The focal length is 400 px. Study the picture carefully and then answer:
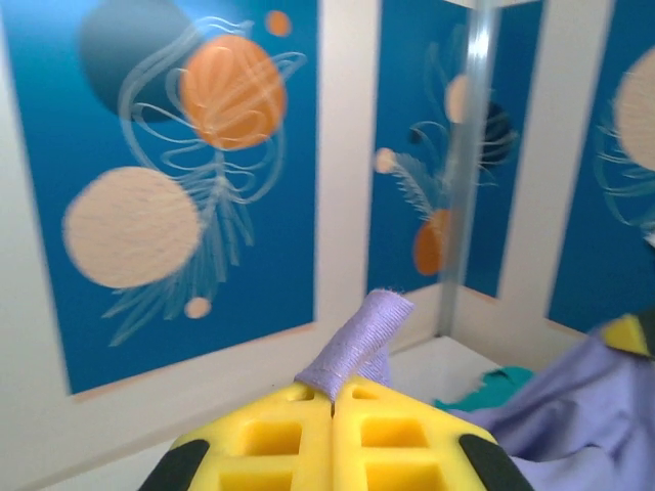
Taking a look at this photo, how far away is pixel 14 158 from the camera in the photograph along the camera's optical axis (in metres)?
0.459

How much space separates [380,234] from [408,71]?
0.325m

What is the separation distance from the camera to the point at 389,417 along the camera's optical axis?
71mm

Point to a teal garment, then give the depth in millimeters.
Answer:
[491,389], 745 millimeters

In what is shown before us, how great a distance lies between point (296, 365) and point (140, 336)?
0.309m

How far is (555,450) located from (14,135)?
24.77 inches

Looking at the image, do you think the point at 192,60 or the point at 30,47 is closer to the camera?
the point at 30,47

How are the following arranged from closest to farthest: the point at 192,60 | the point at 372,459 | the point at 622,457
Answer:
the point at 372,459, the point at 622,457, the point at 192,60

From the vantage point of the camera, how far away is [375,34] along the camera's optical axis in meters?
0.707

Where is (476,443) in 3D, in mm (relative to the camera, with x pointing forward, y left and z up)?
(62, -23, -31)

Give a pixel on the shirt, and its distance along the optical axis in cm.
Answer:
(358,343), 8.6 cm

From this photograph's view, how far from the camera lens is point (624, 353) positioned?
366mm

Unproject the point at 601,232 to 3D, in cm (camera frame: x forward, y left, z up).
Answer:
(72.9, -49.9, 2.2)

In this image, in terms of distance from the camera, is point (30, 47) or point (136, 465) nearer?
point (30, 47)

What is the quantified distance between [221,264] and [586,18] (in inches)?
29.99

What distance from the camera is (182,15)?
1.719 feet

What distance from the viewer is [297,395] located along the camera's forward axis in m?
0.080

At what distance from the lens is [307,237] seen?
28.76 inches

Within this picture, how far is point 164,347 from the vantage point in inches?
24.43
